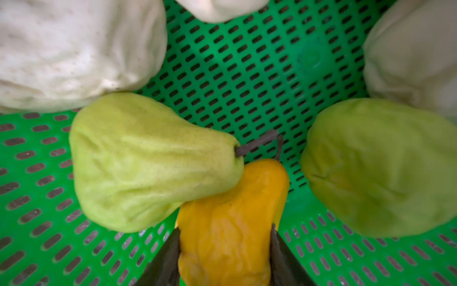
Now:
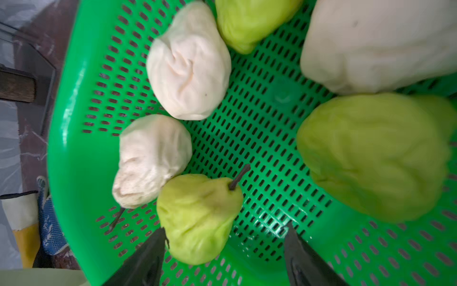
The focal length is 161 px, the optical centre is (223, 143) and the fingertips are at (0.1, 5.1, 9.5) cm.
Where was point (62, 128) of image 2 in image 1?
out of view
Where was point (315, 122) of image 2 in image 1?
[369, 117]
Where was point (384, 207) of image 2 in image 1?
[387, 231]
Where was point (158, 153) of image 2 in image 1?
[108, 29]
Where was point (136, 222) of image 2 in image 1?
[5, 140]
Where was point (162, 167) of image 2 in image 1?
[109, 63]
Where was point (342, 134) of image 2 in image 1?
[411, 150]
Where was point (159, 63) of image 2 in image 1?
out of view
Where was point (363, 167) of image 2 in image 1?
[412, 195]
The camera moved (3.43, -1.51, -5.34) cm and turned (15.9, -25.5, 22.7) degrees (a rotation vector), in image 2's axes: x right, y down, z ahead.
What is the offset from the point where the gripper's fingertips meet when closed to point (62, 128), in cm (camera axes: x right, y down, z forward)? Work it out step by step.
In image 1: out of view, so can't triangulate
Depth by eye ~ 13.8 cm
Right of the camera = (x - centre x) * depth / focal length = (62 - 223) * 13.8 / 161 = -13.8 cm
Down from the camera = (y - centre y) * depth / focal length = (128 - 143) * 13.8 / 161 = -1.3 cm
Offset = (right, down, depth) - fingertips = (-13.8, -1.3, 13.8) - (0.1, 5.1, 9.5) = (-13.9, -6.4, 4.3) cm
Would the fingertips close on that exact spot? no
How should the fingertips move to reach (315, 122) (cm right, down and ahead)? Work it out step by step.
In image 1: (369, 117)
Lens distortion: small
Corrected for the turn = (369, 117) rotated by (-15.9, 25.5, -22.7) degrees = (539, 46)
Shift in x = 539 - 315 = 224 px
Pixels from centre = 539 - 223 = 316 px
Depth = (focal length * move right - pixels from centre * move ahead) / shift = (161 * 3.43 - 316 * (-5.34)) / 224 = (552.23 - (-1687.44)) / 224 = 2239.67 / 224 = 10.0 cm
Right of the camera = (x - centre x) * depth / focal length = (315 - 223) * 10.0 / 161 = 5.7 cm
Down from the camera = (y - centre y) * depth / focal length = (122 - 143) * 10.0 / 161 = -1.3 cm
Offset = (right, down, depth) - fingertips = (5.7, -1.3, 10.0) - (0.1, 5.1, 9.5) = (5.6, -6.4, 0.5) cm
Would the fingertips close on that exact spot? no
